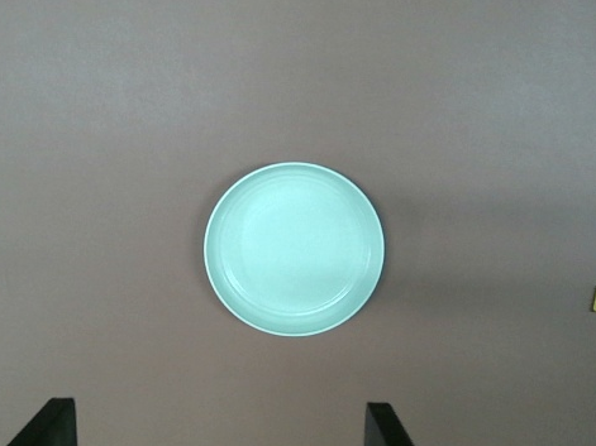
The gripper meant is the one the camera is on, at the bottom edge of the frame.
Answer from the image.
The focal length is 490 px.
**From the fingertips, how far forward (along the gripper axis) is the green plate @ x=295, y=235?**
Estimated 15.8 in.

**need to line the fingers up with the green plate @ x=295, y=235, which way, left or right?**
Right, as far as I can tell.

